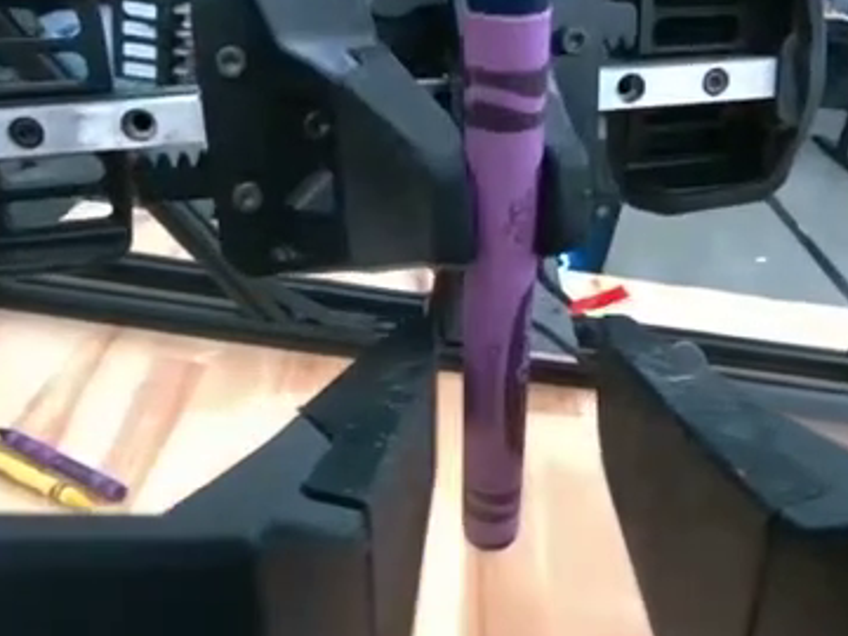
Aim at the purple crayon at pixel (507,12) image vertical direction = Up
